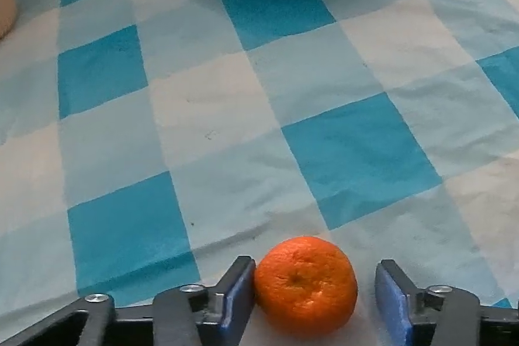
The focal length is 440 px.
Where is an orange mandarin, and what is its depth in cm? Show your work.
Location: (305, 285)
Opposite edges: (299, 236), (312, 337)
Span in pixels = sqrt((312 - 299)^2 + (337 - 236)^2) = 102 px
Real span: about 3.3 cm
Distance from the camera = focal length * real span / span in pixels = 440 * 3.3 / 102 = 14.2 cm
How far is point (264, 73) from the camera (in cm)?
22.0
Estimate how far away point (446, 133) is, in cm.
20.0
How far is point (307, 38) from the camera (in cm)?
23.2
